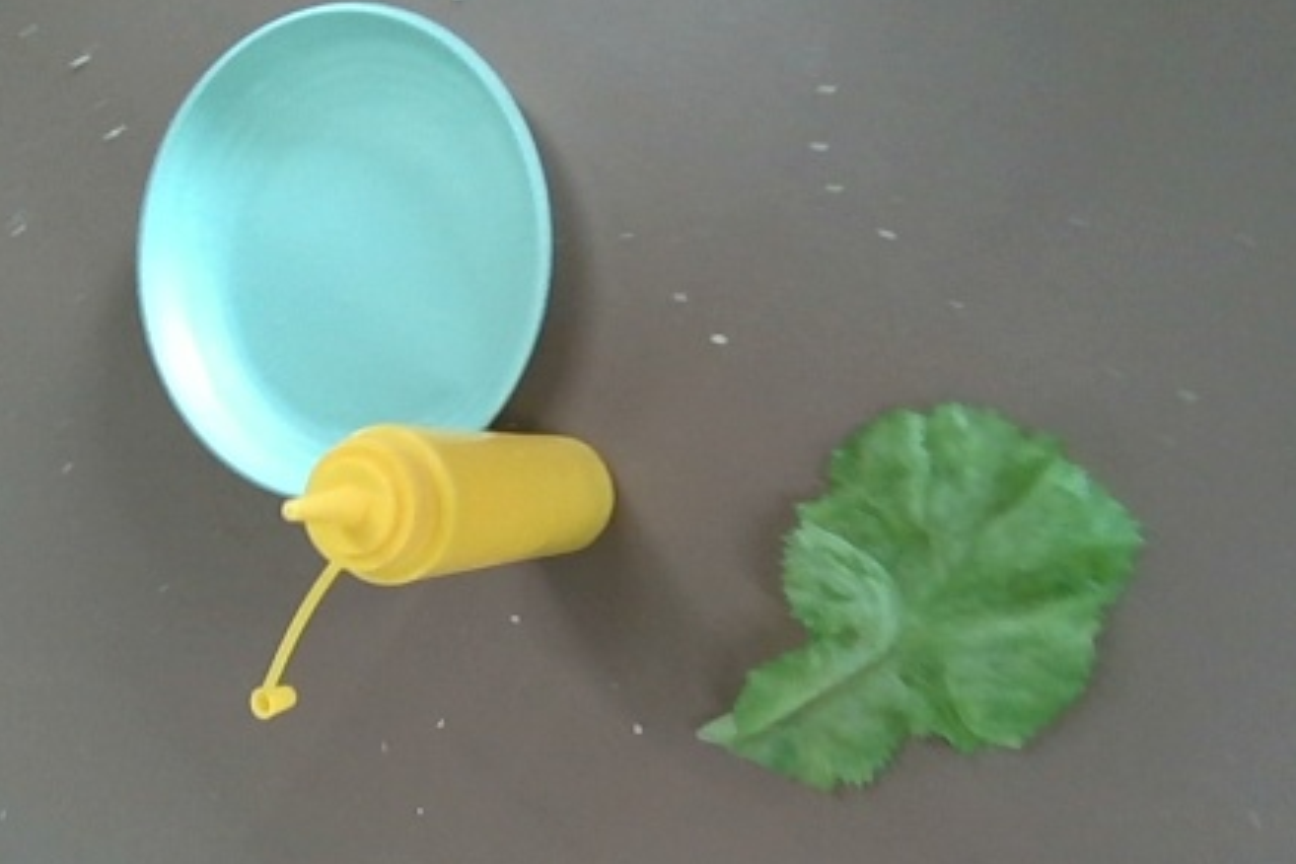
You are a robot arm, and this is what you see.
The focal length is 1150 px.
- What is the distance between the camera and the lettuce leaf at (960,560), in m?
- 0.401 metres
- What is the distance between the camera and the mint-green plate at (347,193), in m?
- 0.482 metres
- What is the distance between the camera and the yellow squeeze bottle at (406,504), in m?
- 0.320 metres
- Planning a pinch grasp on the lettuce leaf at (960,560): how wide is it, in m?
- 0.113 metres
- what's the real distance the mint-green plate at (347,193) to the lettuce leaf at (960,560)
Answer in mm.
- 293 millimetres
